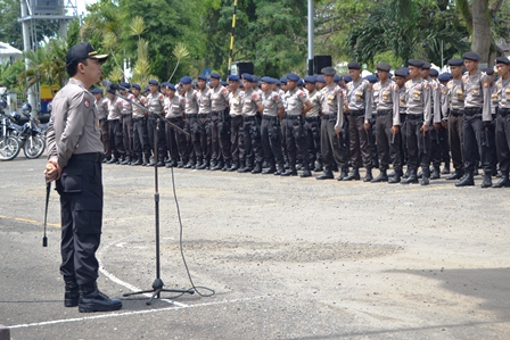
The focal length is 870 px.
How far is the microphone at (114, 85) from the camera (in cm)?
706.4
